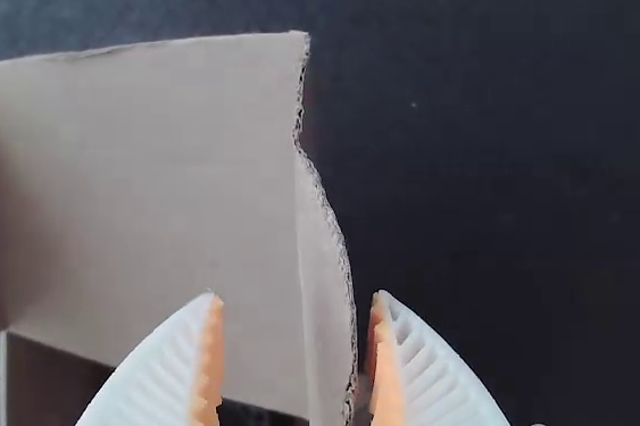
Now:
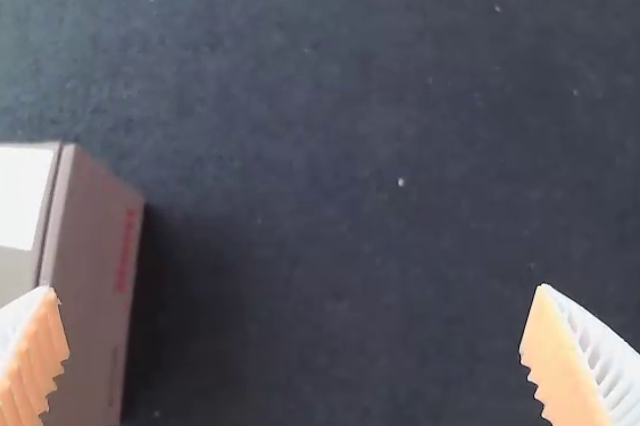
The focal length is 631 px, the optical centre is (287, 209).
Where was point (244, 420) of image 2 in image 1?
out of view
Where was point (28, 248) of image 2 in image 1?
out of view
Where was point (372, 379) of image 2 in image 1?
out of view
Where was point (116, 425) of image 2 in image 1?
out of view
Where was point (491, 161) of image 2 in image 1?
out of view
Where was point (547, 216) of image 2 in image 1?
out of view
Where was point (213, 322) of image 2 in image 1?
out of view
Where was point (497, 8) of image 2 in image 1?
out of view
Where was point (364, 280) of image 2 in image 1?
out of view
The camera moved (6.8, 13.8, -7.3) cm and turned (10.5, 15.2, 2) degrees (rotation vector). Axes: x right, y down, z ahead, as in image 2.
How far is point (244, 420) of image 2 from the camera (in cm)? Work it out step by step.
Same point in image 1: out of view, so can't triangulate
Depth by eye ≈ 29.7 cm
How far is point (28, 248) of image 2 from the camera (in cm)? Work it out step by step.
Same point in image 1: out of view, so can't triangulate
Depth by eye ≈ 24.1 cm
